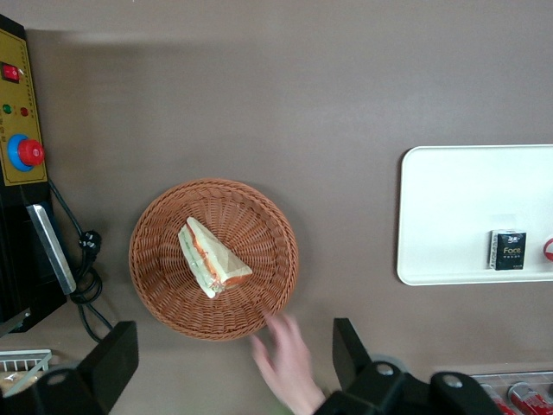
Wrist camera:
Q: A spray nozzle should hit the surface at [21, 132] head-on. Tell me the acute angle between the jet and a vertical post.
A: 86 degrees
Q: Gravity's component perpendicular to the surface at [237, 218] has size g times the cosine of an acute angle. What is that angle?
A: 5 degrees
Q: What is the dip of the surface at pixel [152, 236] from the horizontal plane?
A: 56 degrees
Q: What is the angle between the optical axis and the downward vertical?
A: 9 degrees
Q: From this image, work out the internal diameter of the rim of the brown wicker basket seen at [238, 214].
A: 10.8 inches
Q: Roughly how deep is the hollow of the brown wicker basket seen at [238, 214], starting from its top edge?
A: 1.8 inches
